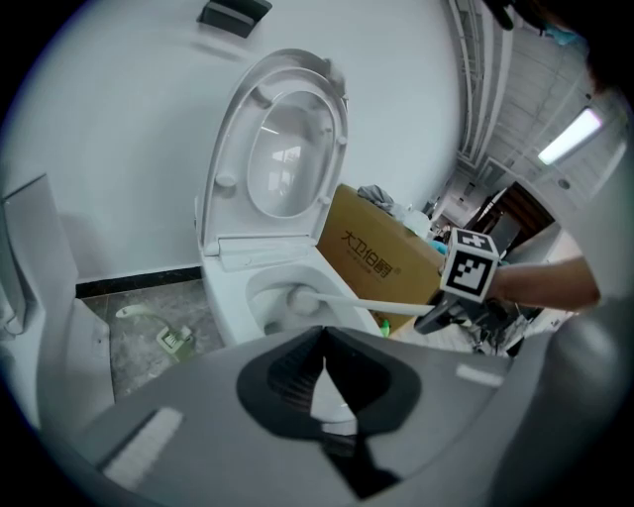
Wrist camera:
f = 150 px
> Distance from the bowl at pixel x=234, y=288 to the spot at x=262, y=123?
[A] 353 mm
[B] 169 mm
[A]
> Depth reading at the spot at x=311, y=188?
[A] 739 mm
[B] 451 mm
[B]
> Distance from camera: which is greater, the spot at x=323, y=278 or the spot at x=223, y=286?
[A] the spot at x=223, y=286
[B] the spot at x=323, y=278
[B]
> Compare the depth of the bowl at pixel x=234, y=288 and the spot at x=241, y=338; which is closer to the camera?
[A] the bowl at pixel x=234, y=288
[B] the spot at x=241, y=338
[B]
